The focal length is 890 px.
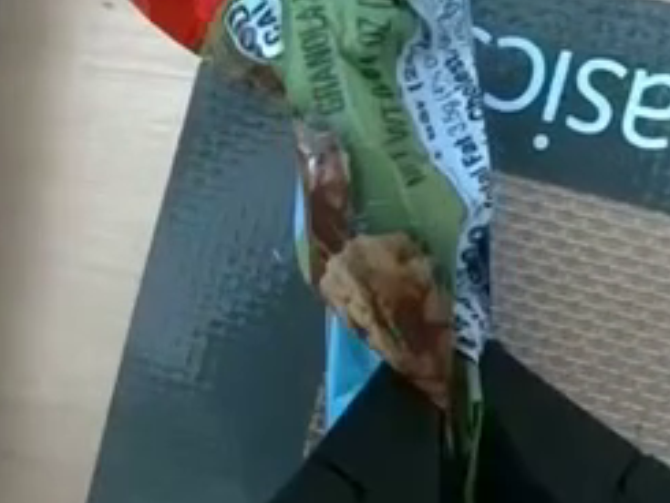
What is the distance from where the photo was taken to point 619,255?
0.326 feet

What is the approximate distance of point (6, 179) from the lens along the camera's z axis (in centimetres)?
11.7

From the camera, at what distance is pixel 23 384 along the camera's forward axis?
0.121 m

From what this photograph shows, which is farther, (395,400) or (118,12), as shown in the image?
(118,12)

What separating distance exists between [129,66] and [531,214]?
5.2 cm

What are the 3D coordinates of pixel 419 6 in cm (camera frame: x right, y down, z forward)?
(0.8, -2.3, 8.2)

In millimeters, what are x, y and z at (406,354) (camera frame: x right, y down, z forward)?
(7, 10, 86)

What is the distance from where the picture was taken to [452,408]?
8.5 cm

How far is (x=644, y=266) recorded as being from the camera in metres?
0.099

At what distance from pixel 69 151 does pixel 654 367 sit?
76mm

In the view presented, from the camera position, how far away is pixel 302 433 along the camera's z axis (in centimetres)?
10.6

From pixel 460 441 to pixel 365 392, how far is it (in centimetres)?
1.1

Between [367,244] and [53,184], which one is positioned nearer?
[367,244]

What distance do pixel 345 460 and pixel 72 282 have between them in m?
0.057

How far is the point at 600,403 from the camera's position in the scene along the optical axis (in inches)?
4.04

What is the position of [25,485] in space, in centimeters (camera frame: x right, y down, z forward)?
(-4.2, 3.2, 12.2)

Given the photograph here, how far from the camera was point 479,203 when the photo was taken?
0.087m

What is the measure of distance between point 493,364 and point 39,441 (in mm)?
64

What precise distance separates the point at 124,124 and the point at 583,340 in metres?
0.062

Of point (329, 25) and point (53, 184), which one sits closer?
point (329, 25)

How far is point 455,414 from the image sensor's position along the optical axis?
8.6 centimetres
